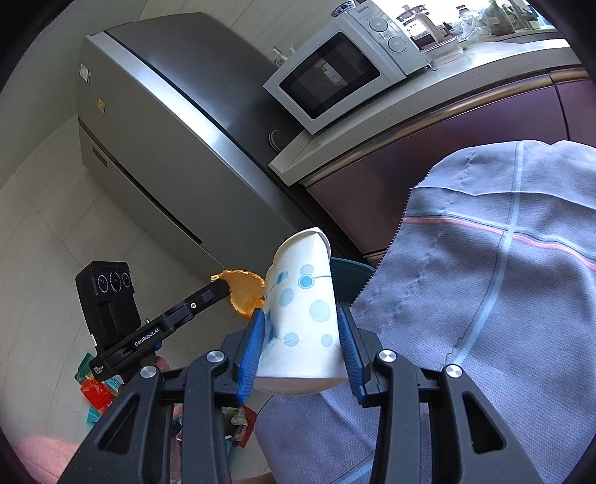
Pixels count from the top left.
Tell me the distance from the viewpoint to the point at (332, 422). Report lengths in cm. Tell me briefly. Roughly 15.0 cm from the viewpoint.
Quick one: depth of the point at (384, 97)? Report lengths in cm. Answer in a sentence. Its depth is about 43.7 cm.
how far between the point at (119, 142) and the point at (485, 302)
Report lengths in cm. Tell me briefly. Looks like 104.5 cm.
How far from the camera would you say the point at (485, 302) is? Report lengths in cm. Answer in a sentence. The camera is 12.3 cm from the point at (485, 302).
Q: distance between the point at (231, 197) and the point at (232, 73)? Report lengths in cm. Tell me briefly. Approximately 48.0 cm.
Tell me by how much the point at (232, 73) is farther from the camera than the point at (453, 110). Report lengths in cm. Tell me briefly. About 29.8 cm.
